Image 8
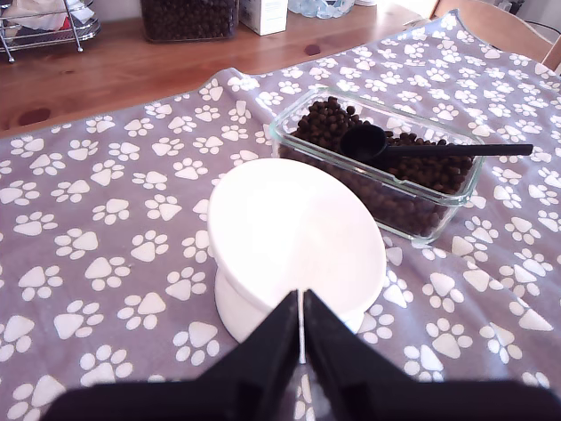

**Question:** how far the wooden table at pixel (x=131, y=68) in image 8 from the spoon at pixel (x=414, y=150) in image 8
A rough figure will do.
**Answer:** ~40 centimetres

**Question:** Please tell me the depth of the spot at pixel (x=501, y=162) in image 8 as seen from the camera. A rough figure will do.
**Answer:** ~47 centimetres

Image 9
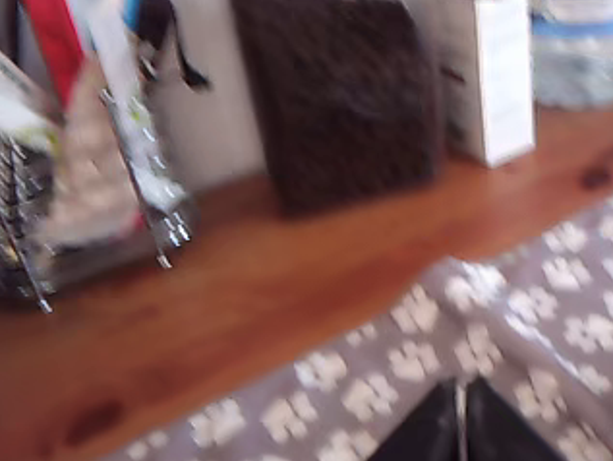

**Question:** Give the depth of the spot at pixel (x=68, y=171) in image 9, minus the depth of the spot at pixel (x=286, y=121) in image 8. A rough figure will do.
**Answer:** 22 centimetres

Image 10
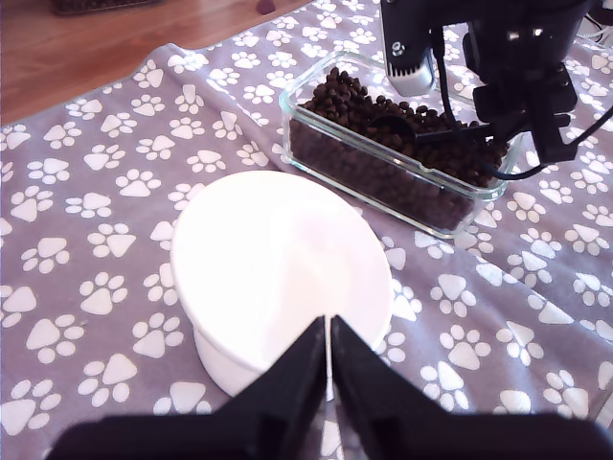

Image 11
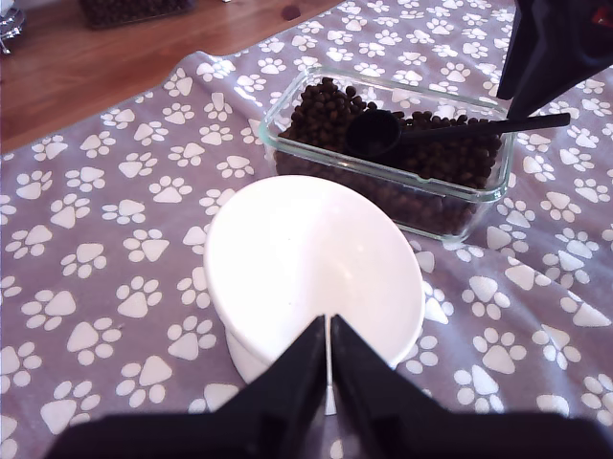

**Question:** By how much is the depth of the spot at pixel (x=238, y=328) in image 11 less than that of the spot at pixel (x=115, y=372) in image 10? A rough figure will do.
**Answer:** 6 centimetres

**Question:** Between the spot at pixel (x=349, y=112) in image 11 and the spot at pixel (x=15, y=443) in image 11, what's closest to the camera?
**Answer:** the spot at pixel (x=15, y=443) in image 11

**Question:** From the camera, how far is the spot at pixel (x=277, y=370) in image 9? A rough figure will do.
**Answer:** ~54 centimetres

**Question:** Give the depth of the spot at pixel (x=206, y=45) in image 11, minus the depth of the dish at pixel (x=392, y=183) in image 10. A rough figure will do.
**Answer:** 18 centimetres

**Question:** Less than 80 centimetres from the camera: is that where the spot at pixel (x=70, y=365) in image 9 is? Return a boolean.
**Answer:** true

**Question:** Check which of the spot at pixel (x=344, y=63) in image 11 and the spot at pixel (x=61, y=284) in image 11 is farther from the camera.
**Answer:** the spot at pixel (x=344, y=63) in image 11

